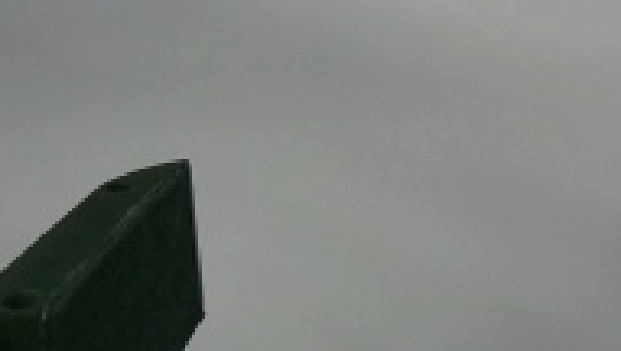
(1) From where this photo was taken, how far away is the point at (450, 216)?
Solution: approx. 19.0 centimetres
(2) What is the distance between the camera and the point at (460, 24)?
Solution: approx. 24.6 centimetres
(3) How distant is the point at (268, 144) from the point at (437, 180)?
Solution: approx. 5.1 centimetres
(4) How far away does the point at (268, 144) sit from the point where this was shot?
Solution: approx. 21.2 centimetres
(5) Is the separation between the point at (69, 86) and the camera under 10 centimetres? Write 1 for yes and 0 for no.
Solution: 0
(6) What depth would a depth sensor at the camera report for the point at (437, 180)?
Solution: approx. 19.8 centimetres
(7) The point at (238, 199) — depth?
Solution: approx. 19.9 centimetres
